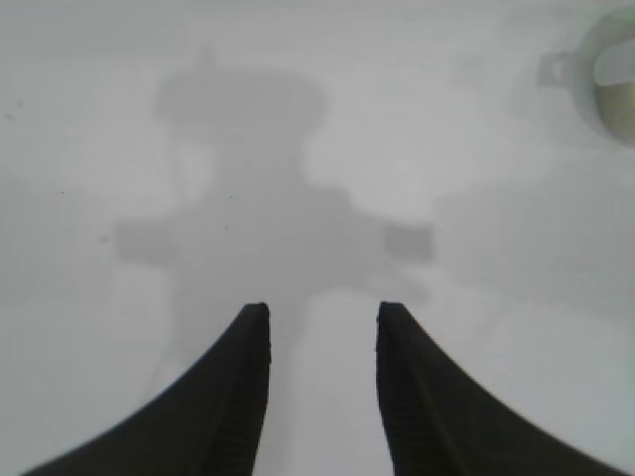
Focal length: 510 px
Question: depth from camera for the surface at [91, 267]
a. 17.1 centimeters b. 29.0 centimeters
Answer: b.

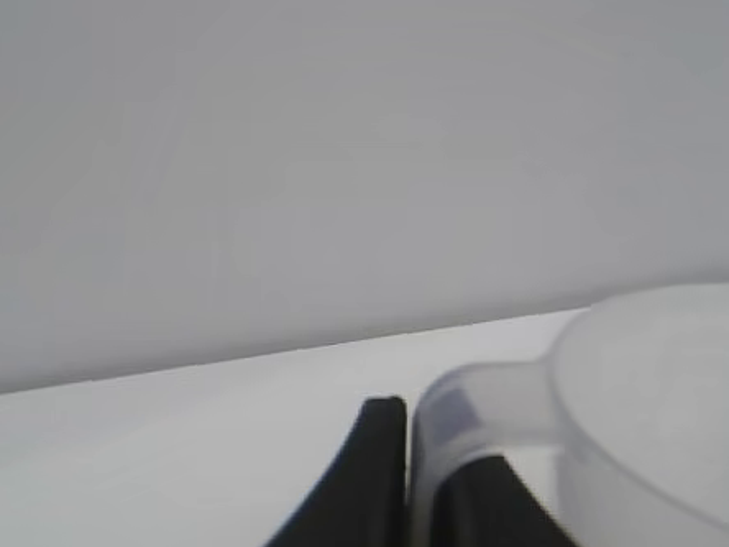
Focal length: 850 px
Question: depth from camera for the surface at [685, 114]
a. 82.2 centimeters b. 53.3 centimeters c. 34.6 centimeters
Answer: c.

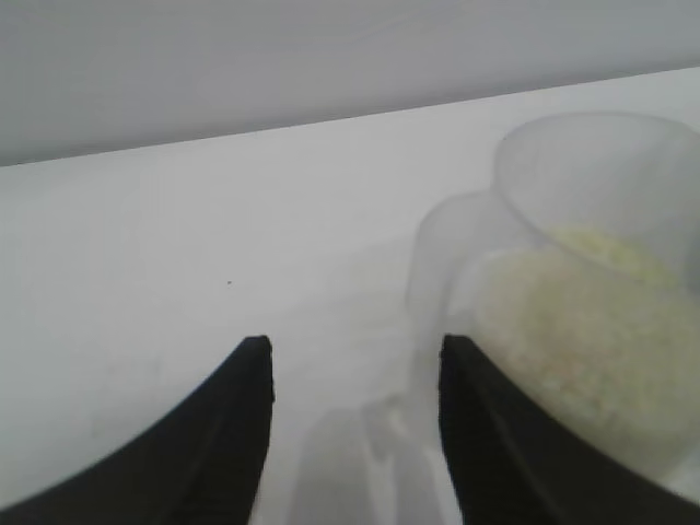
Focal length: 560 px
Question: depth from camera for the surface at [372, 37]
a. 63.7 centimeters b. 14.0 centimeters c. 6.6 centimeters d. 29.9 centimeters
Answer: d.

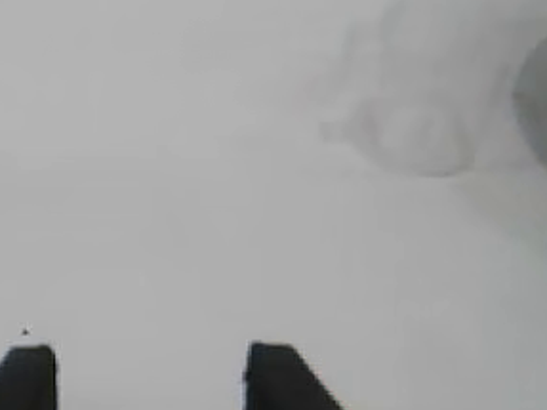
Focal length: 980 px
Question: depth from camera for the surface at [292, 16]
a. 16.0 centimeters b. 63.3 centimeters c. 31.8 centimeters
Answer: b.

